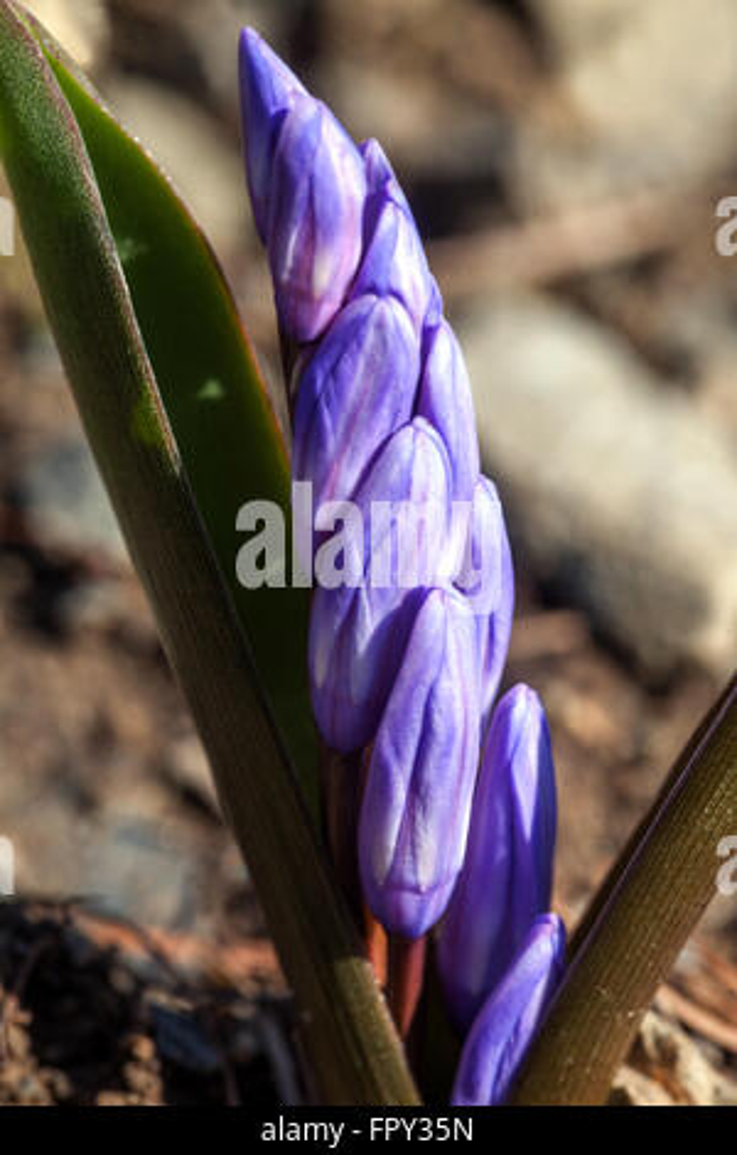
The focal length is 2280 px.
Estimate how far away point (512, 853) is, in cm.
10.5
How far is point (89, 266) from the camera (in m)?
0.096
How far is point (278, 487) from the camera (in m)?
0.105
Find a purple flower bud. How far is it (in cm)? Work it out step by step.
Location: (423, 772)
Opposite edges: (399, 932), (448, 591)
Apparent size = √((448 − 399)² + (932 − 591)²) = 345 px
Real size ≈ 1.5 cm
Depth = focal length × real size / apparent size = 2280 × 1.5 / 345 = 9.9 cm
